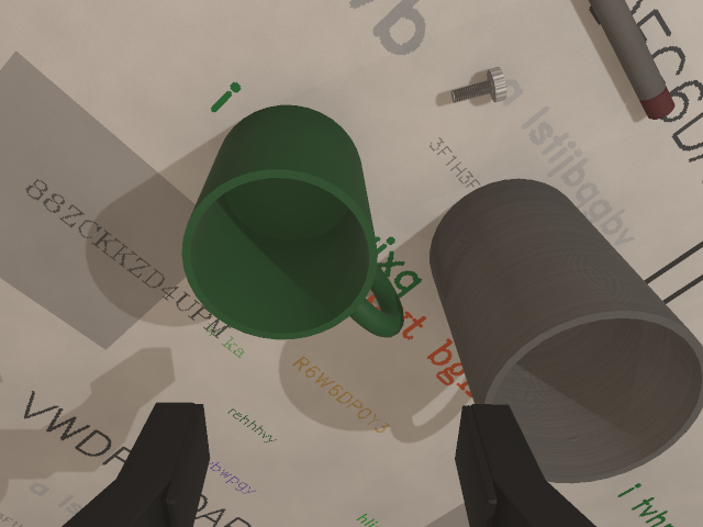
Is the arm lined up on the bolt, give or take 0.04 m?
A) No B) Yes
A)

Is the surface at x=0, y=32 higher or lower than the gripper's aim point in the wrist camera, and by what distance?
A) up: 0.07 m B) down: 0.07 m
A)

What's the distance between the gripper's fingertips and the mug located at x=288, y=232?
A) 0.30 m B) 0.09 m C) 0.16 m D) 0.05 m
C)

How far does the arm still need to advance before the fingertips are even with the bolt?
A) 0.09 m B) 0.27 m C) 0.15 m D) 0.05 m
C)

How far does the arm still need to advance before the fingertips are even with the mug located at x=583, y=376?
A) 0.14 m B) 0.10 m C) 0.20 m
B)

how far forward along the gripper's pointing direction is the surface at x=51, y=213 relative to the finger tips
A) 0.22 m B) 0.31 m C) 0.16 m
C)

Relative to the hand, does the surface at x=394, y=401 fall on the left or right?
A) right B) left
A)

